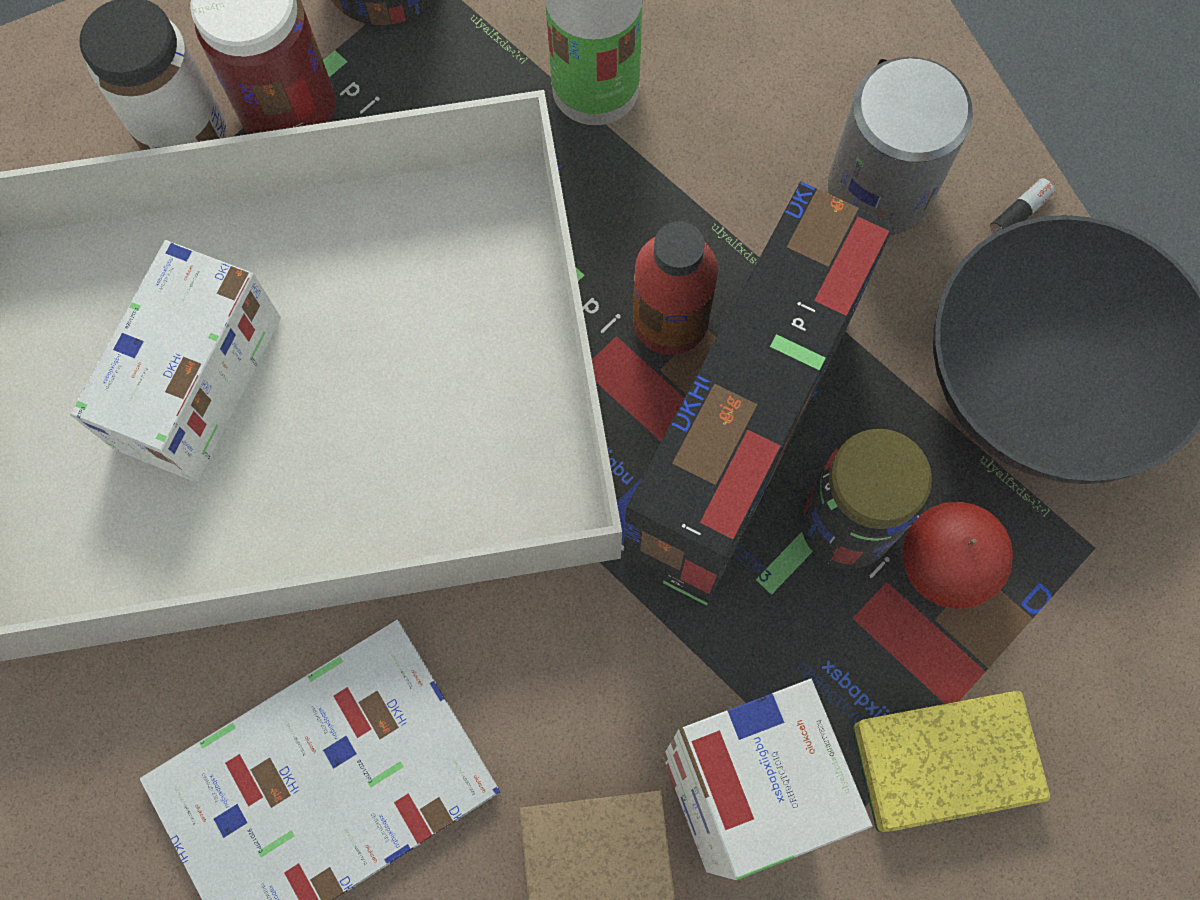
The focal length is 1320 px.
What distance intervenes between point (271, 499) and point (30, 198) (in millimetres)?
258

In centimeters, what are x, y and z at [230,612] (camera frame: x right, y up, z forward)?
(-22.6, -10.0, 81.0)

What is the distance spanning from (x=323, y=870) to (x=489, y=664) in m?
0.156

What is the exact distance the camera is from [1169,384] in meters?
0.853

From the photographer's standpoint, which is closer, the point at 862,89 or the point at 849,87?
the point at 862,89

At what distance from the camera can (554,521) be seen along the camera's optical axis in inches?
33.64

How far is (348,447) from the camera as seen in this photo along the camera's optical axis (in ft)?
2.854

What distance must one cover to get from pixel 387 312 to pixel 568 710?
0.294 metres

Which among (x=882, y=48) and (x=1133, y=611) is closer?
(x=1133, y=611)

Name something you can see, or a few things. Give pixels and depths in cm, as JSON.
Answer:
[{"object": "box", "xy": [751, 393], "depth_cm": 72.3}, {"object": "can", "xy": [901, 139], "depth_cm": 81.2}]

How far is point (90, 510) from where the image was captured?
85.9 centimetres

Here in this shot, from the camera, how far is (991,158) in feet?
3.054

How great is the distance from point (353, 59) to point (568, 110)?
16.4cm

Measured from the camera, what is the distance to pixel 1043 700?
823 mm

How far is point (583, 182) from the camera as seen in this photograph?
3.043ft

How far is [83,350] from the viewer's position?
0.891 metres

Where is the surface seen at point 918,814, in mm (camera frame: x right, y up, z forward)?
(187, -214, 777)
